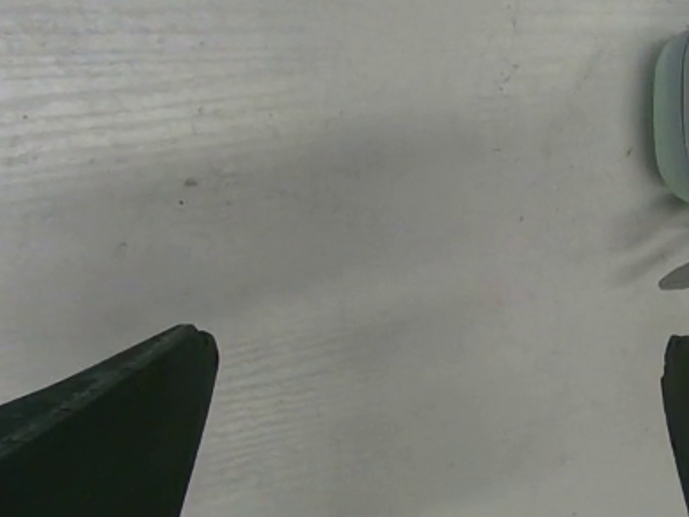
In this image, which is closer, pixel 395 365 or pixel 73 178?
pixel 73 178

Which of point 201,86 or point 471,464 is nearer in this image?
point 201,86

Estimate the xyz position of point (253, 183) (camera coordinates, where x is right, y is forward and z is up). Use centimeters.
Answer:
(-2.7, 24.6, 2.3)

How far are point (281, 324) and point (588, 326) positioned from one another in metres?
0.118

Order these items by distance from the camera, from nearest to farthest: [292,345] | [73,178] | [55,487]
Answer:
[55,487] < [73,178] < [292,345]

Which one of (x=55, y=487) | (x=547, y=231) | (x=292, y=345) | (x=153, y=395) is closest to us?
(x=55, y=487)

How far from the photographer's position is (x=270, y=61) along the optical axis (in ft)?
0.800

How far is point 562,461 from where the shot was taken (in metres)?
0.289

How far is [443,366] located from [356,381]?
32mm

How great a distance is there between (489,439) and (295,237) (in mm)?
104

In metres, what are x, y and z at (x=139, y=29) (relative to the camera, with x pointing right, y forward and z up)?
(-0.058, 0.233, 0.066)

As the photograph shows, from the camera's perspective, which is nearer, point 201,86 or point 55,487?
point 55,487

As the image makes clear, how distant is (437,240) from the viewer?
265mm

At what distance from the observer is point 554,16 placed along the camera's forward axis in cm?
26.9

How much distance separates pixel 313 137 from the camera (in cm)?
25.0

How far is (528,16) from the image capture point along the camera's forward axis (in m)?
0.266

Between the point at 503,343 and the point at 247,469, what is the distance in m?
0.099

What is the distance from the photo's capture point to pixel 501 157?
0.881 feet

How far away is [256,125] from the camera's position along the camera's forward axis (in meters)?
0.245

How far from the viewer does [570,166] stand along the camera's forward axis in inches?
10.90

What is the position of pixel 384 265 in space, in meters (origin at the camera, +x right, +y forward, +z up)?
(0.014, 0.261, -0.002)

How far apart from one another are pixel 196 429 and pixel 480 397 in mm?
151

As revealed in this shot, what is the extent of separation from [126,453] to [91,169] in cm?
13.3
